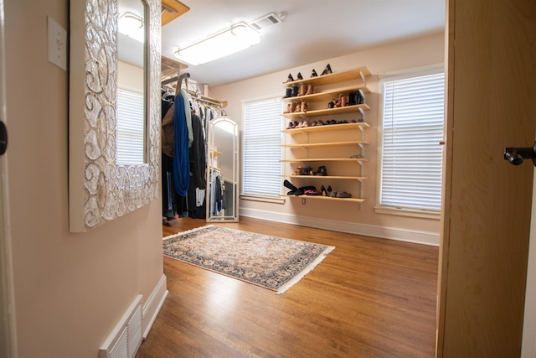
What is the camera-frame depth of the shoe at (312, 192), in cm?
360.4
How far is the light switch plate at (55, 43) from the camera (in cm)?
69.4
